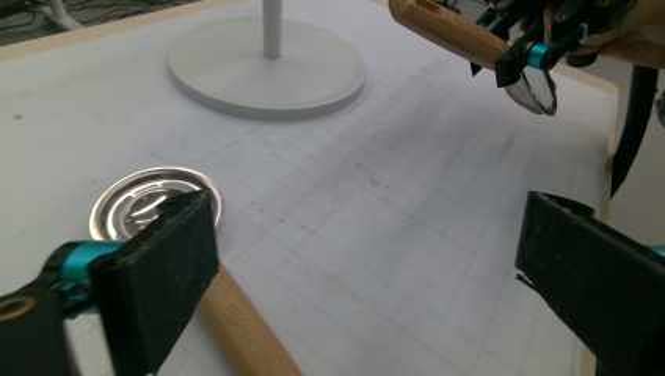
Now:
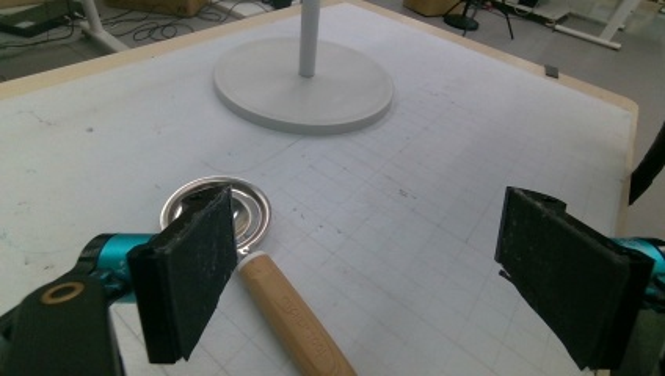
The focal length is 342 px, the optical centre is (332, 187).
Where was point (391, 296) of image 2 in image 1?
[358, 298]
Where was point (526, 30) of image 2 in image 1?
hidden
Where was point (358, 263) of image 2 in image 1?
[322, 262]
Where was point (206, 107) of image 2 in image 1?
[158, 91]
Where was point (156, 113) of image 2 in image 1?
[99, 98]
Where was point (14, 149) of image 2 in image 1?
out of view
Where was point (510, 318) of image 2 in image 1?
[489, 318]
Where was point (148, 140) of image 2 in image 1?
[87, 128]
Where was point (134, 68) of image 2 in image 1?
[77, 49]
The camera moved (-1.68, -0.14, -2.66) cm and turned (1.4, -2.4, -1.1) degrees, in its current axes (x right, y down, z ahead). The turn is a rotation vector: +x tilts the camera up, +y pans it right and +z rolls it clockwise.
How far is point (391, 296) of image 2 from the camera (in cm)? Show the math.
In image 1: (358, 298)
Lens distortion: small
With the camera's turn undone = (358, 298) rotated by (-1.4, 2.4, 1.1) degrees = (370, 308)
Parallax in x = 370 - 391 = -21 px
Pixels from centre = 370 - 332 = 38 px
Depth = (focal length * move right - pixels from centre * move ahead) / parallax = (342 * (-1.68) - 38 * (-2.66)) / (-21) = (-574.56 - (-101.08)) / (-21) = -473.48 / (-21) = 22.5 cm
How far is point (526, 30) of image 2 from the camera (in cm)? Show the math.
In image 1: hidden, so can't triangulate
Estimated depth: about 270.6 cm
